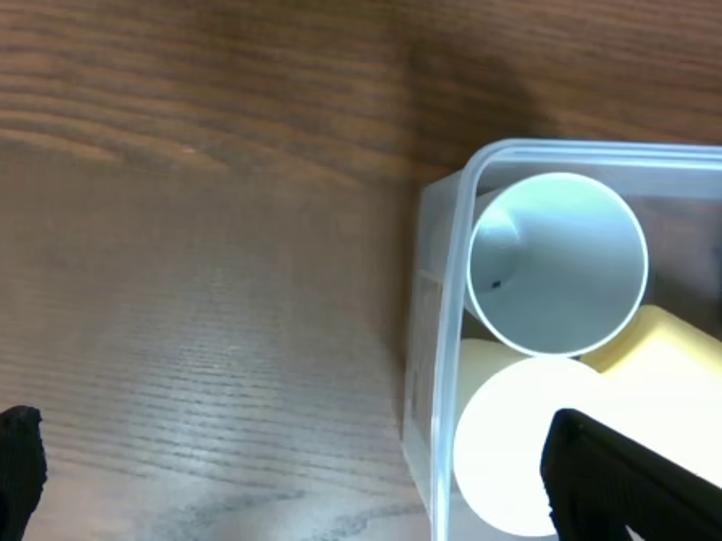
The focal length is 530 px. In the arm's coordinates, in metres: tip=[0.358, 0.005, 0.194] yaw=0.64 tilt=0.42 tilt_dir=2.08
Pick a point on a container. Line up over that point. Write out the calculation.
Container: at (690, 212)
Spot straight below the gripper: (266, 296)
Error right in the picture ≈ 0.250 m
Error up in the picture ≈ 0.052 m
Picture right, in the arm's axes = (cos(yaw), sin(yaw)) = (cos(0.64), sin(0.64)) = (0.802, 0.597)
Picture up, in the arm's axes = (-sin(yaw), cos(yaw)) = (-0.597, 0.802)
Move = error right × picture right + error up × picture up = 0.250 × (0.802, 0.597) + 0.052 × (-0.597, 0.802) = (0.169, 0.191) m
Target = tip + move = (0.358, 0.005) + (0.169, 0.191) = (0.527, 0.196) m
Distance to move = √(0.169² + 0.191²) = 0.255 m
Already lined up (within 0.02 m)? 0.255 ≥ 0.02, so no
